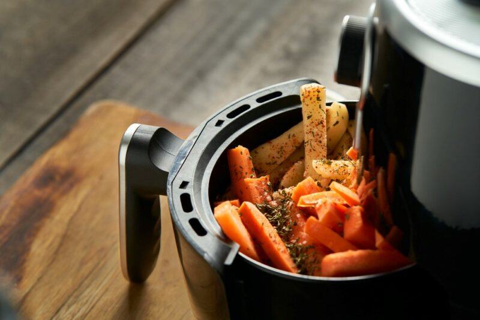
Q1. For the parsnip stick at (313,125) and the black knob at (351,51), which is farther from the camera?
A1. the parsnip stick

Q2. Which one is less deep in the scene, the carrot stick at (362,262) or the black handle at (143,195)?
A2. the carrot stick

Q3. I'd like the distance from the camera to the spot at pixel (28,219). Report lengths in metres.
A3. around 0.940 m

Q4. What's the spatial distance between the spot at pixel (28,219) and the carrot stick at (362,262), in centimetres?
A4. around 40.0 cm

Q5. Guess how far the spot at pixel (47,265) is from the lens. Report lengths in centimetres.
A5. around 89.7 cm

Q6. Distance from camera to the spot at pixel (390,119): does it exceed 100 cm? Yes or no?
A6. no

